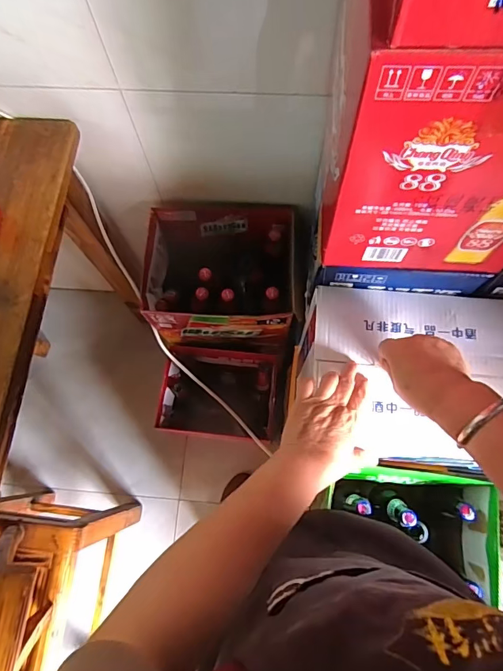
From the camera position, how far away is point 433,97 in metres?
0.28

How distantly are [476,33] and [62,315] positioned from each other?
1.27 meters

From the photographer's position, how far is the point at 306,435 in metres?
0.45

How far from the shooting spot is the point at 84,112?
66.2 cm

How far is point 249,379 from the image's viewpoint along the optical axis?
1227 mm

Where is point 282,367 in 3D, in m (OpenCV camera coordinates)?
(0.077, 0.079, 1.038)

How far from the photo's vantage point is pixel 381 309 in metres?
0.55

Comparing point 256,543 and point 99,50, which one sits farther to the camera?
point 99,50

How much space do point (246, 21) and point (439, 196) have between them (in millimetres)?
398

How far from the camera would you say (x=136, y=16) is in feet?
1.75

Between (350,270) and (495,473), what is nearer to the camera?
(495,473)

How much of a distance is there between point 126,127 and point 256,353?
0.56 meters

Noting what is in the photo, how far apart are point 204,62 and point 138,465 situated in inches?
40.13

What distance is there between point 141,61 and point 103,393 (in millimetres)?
942

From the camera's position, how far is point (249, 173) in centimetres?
79.9

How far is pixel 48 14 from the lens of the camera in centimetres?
52.5

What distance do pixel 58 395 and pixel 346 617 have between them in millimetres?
1177

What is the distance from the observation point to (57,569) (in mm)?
749

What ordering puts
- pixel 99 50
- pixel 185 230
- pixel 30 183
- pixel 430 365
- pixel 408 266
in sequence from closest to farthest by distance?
pixel 430 365 → pixel 408 266 → pixel 99 50 → pixel 30 183 → pixel 185 230

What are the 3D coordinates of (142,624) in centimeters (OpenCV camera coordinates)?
(-7.5, 20.0, 28.9)

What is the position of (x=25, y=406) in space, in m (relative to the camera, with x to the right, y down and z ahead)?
(-0.645, 0.202, 1.181)

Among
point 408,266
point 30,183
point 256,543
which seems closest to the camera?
point 256,543

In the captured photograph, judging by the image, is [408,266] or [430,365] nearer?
[430,365]
